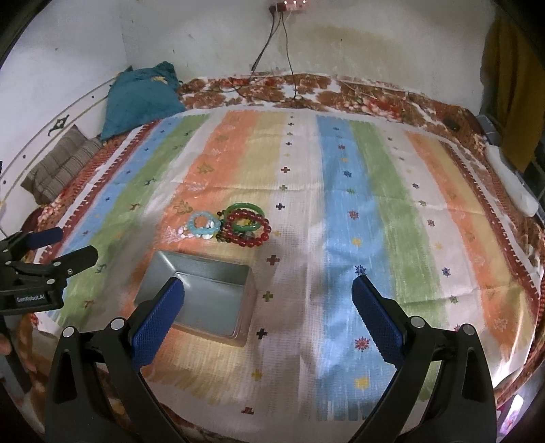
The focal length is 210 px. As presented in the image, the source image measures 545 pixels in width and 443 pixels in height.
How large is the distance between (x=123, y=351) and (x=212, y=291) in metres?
0.24

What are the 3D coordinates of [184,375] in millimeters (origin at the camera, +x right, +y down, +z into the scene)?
(-113, 197, 200)

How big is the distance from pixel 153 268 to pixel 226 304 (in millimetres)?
115

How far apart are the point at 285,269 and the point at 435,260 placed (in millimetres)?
287

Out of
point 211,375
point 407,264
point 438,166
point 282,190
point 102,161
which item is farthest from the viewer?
point 102,161

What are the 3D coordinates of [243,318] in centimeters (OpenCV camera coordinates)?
(-3.3, 10.8, 22.0)

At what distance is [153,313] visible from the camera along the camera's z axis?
0.241 feet

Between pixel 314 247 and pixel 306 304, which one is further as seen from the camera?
pixel 314 247

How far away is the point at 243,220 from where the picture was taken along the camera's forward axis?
0.37 metres

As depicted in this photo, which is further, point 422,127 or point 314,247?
point 422,127

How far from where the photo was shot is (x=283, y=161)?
0.48 m

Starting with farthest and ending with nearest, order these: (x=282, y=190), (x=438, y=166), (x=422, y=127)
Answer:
(x=422, y=127) > (x=438, y=166) > (x=282, y=190)

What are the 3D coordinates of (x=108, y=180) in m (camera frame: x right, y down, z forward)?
(-0.497, -0.127, 0.484)

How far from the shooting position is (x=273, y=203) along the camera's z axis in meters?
0.40

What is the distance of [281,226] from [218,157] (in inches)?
10.49

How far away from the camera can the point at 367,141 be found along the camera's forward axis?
1.796 ft

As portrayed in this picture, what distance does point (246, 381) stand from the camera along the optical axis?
199 mm

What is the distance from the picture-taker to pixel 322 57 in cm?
74.2

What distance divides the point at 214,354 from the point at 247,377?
2.15 inches

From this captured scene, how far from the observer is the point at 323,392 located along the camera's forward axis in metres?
0.18

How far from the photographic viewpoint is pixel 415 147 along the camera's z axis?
545 millimetres

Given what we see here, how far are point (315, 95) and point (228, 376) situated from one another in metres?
0.93
